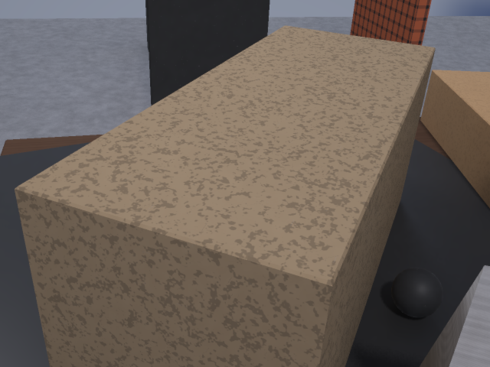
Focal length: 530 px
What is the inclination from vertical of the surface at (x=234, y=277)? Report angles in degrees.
0
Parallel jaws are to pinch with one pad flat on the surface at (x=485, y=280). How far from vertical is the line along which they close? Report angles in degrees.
90
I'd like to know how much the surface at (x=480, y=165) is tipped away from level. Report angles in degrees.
90
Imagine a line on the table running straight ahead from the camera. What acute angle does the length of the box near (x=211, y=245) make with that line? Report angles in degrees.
22
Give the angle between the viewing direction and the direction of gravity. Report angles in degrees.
60
